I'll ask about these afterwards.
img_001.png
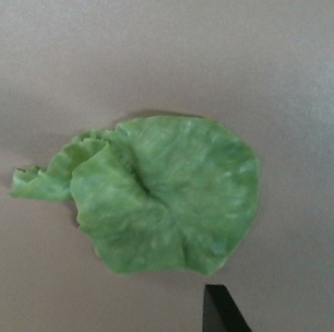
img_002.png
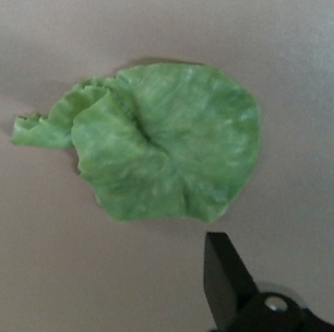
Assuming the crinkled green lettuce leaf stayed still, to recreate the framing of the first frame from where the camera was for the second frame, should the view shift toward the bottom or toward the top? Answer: toward the top
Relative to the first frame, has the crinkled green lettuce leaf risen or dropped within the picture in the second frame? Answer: risen
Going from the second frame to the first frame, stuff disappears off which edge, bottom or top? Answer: bottom
